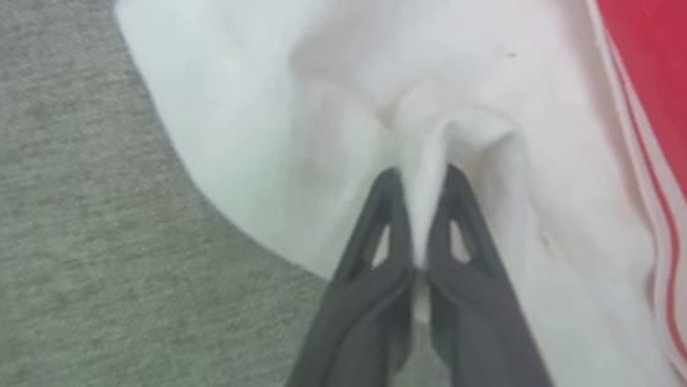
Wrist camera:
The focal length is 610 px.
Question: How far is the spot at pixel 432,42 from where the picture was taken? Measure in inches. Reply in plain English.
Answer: Seen from the camera, the spot at pixel 432,42 lies at a depth of 4.9 inches.

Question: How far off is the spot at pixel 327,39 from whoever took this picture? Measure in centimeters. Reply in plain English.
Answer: From the viewpoint of this photo, the spot at pixel 327,39 is 12.1 centimeters away.

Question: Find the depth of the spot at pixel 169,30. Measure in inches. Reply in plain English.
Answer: Seen from the camera, the spot at pixel 169,30 lies at a depth of 4.8 inches.

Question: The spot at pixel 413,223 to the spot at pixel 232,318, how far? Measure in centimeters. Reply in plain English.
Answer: From the spot at pixel 413,223 to the spot at pixel 232,318 it is 5.0 centimeters.

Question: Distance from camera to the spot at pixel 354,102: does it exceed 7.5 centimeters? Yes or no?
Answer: yes

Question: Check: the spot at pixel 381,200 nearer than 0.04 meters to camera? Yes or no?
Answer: no

